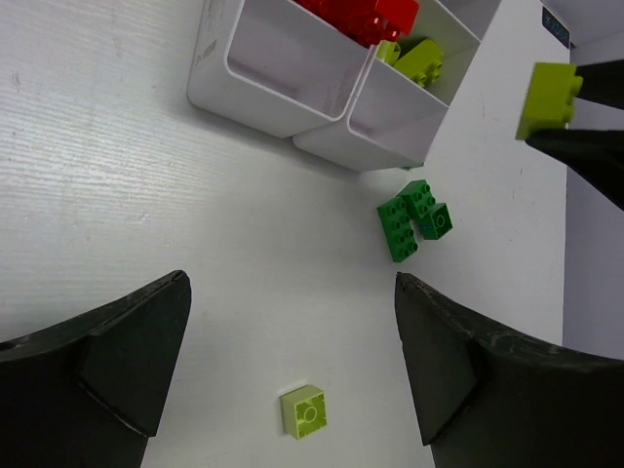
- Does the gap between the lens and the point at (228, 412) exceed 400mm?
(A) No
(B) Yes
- (A) No
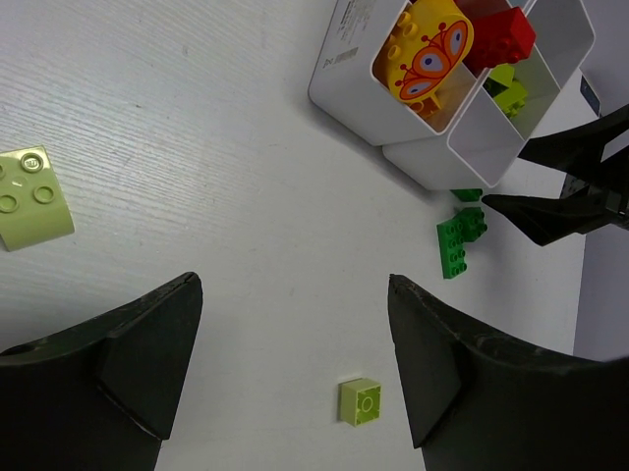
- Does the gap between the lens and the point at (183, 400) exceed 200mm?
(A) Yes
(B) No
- (A) Yes
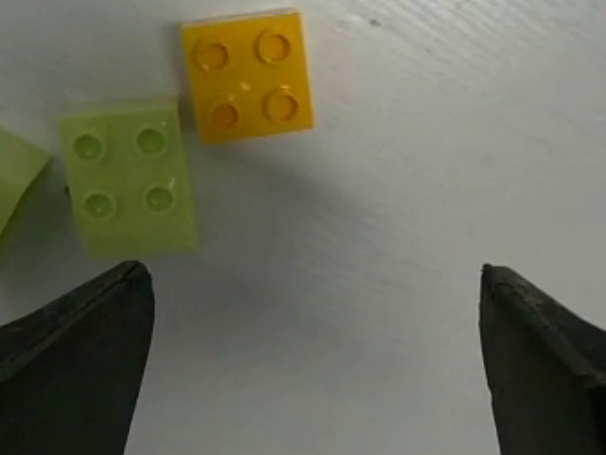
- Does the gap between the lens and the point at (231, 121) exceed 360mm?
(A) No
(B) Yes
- (A) No
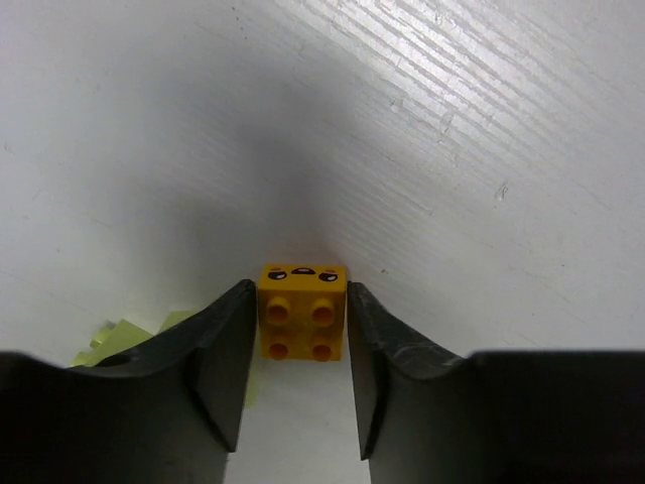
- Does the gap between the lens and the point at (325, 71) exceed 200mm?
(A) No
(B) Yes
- (A) No
